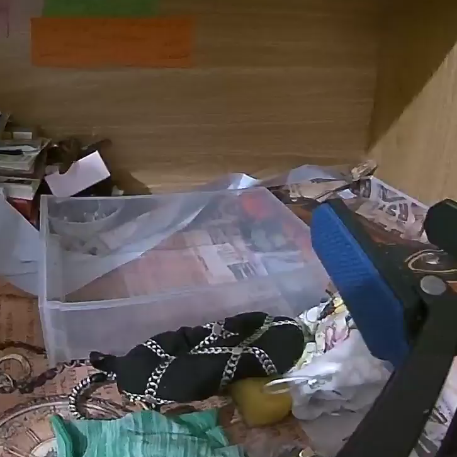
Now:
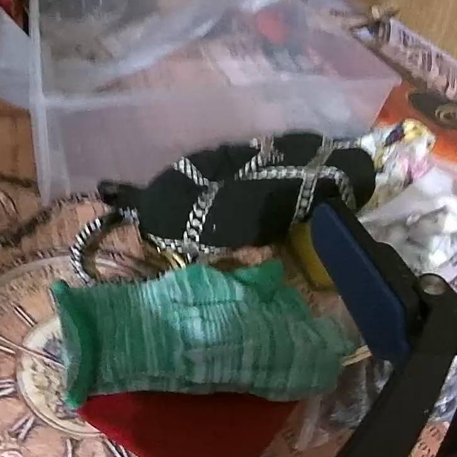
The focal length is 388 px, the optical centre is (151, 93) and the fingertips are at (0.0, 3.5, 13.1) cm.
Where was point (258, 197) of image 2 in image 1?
[198, 366]
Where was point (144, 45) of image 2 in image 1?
[136, 238]
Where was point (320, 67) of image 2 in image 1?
[293, 243]
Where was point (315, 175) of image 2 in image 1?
[241, 352]
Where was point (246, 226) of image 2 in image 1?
[186, 385]
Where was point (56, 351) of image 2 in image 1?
out of view
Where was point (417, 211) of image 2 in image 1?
[321, 373]
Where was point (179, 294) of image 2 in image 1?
[133, 427]
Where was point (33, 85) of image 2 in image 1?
[40, 277]
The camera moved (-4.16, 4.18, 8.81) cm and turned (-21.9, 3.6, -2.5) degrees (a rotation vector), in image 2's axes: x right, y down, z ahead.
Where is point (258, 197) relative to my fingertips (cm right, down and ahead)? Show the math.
In image 1: (198, 366)
Lens distortion: significant, but it mostly cancels in the depth
Without the rotation = (198, 366) rotated by (21.9, -3.6, 2.5) degrees = (161, 184)
Disparity in x = 161 - 258 = -97 px
Pixels from centre = 161 - 151 = 10 px
Depth = (focal length * move right - pixels from centre * move ahead) / disparity = (388 * (-4.16) - 10 * 8.81) / (-97) = (-1614.08 - 88.1) / (-97) = -1702.18 / (-97) = 17.5 cm
Right of the camera ≈ 5.1 cm
Down from the camera ≈ 5.0 cm
From the fingertips = (right, down, depth) - fingertips = (5.1, 5.0, 17.5) - (0.0, 3.5, 13.1) = (5.1, 1.5, 4.4) cm
Would closing now pinch that exact spot? no
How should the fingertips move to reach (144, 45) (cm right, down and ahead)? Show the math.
In image 1: (136, 238)
Lens distortion: too large to triangulate
Estimated depth ≈ 37.1 cm
Right of the camera = (x - centre x) * depth / focal length = (144 - 151) * 37.1 / 388 = -0.7 cm
Down from the camera = (y - centre y) * depth / focal length = (45 - 93) * 37.1 / 388 = -4.6 cm
From the fingertips = (right, down, depth) - fingertips = (-0.7, -4.6, 37.1) - (0.0, 3.5, 13.1) = (-0.7, -8.1, 24.0) cm
Would closing now pinch that exact spot? no
